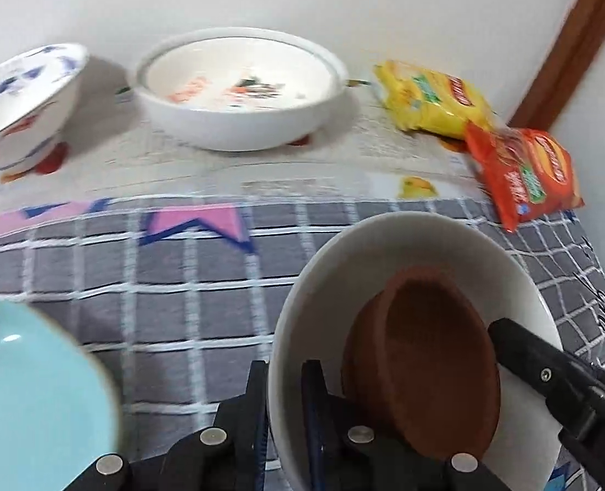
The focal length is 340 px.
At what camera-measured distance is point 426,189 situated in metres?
0.302

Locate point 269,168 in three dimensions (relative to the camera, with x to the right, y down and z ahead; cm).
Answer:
(-2.7, -6.5, 27.9)

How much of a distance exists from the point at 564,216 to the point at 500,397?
38.0 cm

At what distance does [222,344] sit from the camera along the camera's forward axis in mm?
194

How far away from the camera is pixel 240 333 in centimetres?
20.0

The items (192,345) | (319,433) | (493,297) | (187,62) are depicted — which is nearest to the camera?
(319,433)

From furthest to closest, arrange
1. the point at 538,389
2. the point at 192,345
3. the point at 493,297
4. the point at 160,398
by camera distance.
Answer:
the point at 192,345 → the point at 160,398 → the point at 493,297 → the point at 538,389

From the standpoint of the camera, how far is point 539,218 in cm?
34.2

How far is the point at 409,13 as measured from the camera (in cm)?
35.4

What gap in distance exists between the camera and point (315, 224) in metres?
0.255

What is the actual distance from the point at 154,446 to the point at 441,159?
1.237 feet

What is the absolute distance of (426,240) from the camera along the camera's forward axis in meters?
0.127

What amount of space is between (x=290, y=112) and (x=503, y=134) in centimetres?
23.3

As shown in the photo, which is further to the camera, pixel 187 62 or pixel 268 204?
pixel 187 62

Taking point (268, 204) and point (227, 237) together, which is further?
point (268, 204)

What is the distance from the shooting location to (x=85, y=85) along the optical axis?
0.318 meters

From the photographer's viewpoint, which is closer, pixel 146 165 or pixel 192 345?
pixel 192 345

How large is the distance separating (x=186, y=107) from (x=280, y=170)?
0.317 feet

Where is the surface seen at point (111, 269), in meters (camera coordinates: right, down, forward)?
(-0.128, 0.013, 0.200)

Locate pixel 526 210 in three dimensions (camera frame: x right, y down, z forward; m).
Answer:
(0.226, -0.041, 0.286)

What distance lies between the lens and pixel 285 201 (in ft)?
0.853

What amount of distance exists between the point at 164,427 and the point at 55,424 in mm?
69

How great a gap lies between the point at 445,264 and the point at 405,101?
27.8 centimetres
